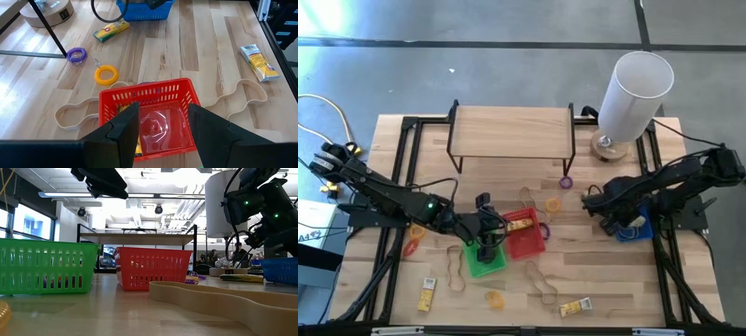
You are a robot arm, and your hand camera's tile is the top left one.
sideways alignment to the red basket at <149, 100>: left: 12 millimetres
